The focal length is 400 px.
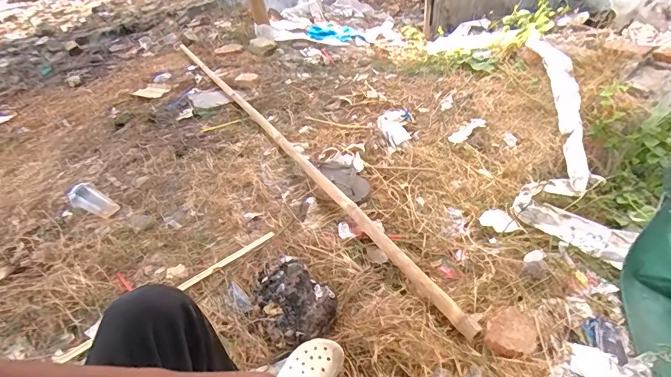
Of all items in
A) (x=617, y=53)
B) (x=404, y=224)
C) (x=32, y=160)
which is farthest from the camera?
(x=32, y=160)

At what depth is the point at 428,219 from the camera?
118.1 centimetres

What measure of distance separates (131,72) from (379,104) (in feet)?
5.615

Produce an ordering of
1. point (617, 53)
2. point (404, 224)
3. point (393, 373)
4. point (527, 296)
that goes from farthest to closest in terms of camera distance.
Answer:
point (617, 53)
point (404, 224)
point (527, 296)
point (393, 373)

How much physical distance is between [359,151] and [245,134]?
1.670 ft

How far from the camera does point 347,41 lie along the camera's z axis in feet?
8.911

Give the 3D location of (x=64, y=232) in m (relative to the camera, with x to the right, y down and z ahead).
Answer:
(-0.836, 0.137, 1.211)

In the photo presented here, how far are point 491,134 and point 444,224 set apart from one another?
443mm

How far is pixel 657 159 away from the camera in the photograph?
1176 mm

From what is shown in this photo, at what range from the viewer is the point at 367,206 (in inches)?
48.60

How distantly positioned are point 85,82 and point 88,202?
1.399m

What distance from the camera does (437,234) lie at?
44.66 inches

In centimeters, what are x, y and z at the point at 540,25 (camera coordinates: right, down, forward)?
(114.6, -91.6, 223.4)

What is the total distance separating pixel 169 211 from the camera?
1.277m

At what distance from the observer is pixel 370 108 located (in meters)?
1.743

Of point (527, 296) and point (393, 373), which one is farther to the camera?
point (527, 296)

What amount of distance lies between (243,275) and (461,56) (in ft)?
5.250

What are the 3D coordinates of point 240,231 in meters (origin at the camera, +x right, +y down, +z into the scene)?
(-0.285, 0.130, 1.189)

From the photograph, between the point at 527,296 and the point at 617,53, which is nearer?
the point at 527,296

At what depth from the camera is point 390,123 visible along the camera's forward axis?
1.579 metres

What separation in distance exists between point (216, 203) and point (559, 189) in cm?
104.9

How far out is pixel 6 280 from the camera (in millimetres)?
1081

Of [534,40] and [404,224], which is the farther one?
[534,40]
